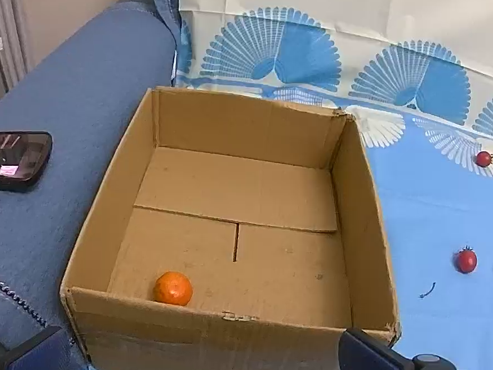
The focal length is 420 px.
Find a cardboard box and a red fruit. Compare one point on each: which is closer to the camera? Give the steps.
Cardboard box: pixel (251, 197), depth ~ 55.2 cm
Red fruit: pixel (467, 259), depth ~ 50.2 cm
Compare the depths: 50.2 < 55.2
Closer to the camera: red fruit
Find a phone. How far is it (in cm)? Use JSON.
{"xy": [6, 161], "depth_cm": 36.0}
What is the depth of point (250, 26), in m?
0.708
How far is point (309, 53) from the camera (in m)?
0.726
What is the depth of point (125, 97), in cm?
52.9
